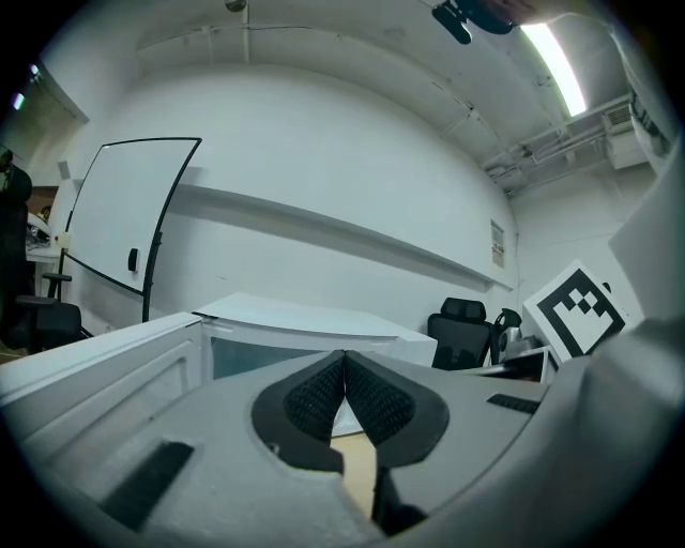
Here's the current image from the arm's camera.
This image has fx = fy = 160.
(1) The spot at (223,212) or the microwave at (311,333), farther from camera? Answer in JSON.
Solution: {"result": "spot at (223,212)"}
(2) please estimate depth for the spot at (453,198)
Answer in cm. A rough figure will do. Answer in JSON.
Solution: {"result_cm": 127}
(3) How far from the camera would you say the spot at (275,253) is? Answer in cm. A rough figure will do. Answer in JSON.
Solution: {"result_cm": 94}
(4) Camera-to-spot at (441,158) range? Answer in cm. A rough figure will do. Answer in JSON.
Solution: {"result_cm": 128}
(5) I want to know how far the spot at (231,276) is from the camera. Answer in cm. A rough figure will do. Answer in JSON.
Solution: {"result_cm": 86}
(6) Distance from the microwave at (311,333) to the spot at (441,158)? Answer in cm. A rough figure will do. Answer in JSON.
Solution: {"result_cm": 192}
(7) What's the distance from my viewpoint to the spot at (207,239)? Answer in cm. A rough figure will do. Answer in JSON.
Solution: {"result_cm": 82}
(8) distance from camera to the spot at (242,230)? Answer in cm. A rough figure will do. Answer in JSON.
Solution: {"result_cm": 89}
